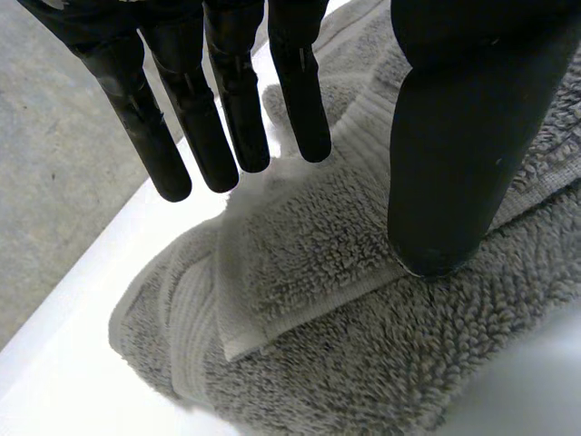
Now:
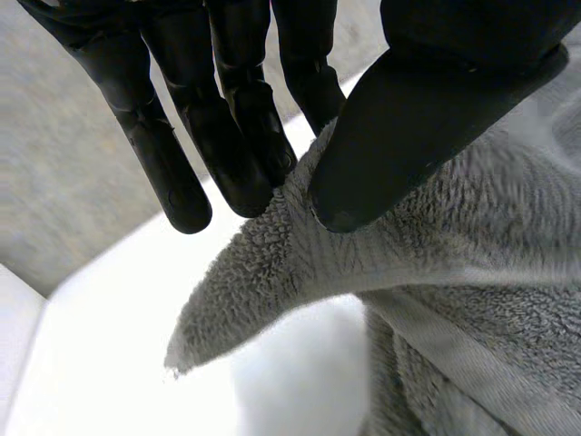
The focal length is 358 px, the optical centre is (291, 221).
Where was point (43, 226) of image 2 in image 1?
out of view
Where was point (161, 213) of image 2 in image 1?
[65, 276]
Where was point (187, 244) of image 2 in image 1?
[97, 304]
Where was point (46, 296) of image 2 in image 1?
out of view
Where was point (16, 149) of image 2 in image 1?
out of view
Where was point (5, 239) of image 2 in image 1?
out of view
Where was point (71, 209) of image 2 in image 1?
out of view
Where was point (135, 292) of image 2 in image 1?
[36, 395]
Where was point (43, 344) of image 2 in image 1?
out of view
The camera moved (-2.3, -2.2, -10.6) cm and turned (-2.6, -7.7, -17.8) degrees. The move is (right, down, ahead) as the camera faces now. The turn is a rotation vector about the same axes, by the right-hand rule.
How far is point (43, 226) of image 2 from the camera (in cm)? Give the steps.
Match in image 1: out of view, so can't triangulate
Estimated depth ≈ 60.5 cm
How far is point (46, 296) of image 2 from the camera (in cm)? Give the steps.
Match in image 1: out of view, so can't triangulate
Estimated depth ≈ 62.7 cm
